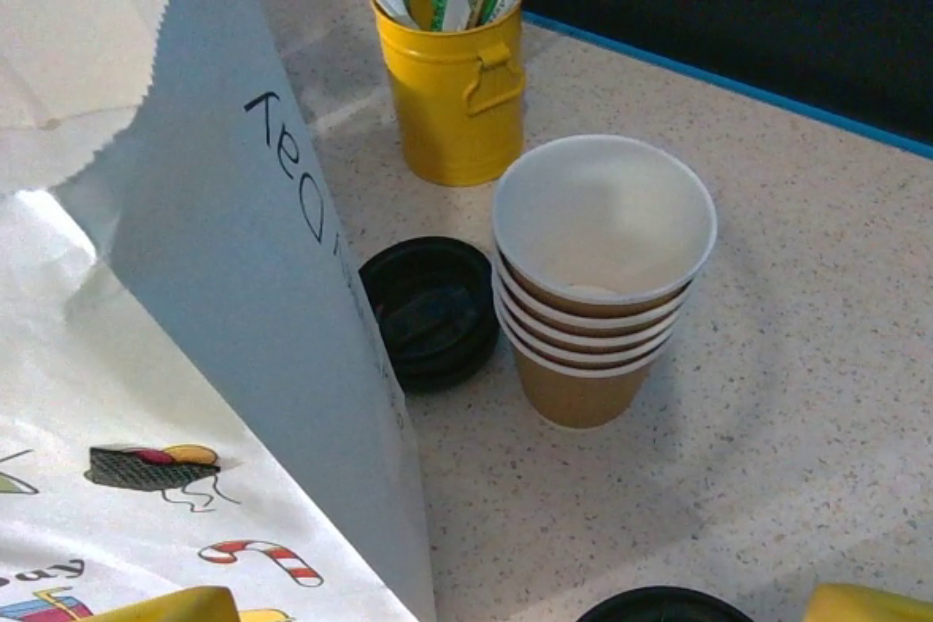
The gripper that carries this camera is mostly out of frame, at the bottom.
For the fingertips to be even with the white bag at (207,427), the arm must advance 27 mm.
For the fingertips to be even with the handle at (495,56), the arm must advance 344 mm.
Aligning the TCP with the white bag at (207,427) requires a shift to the left.
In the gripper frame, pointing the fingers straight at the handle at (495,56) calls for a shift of 11 mm left and 86 mm up.
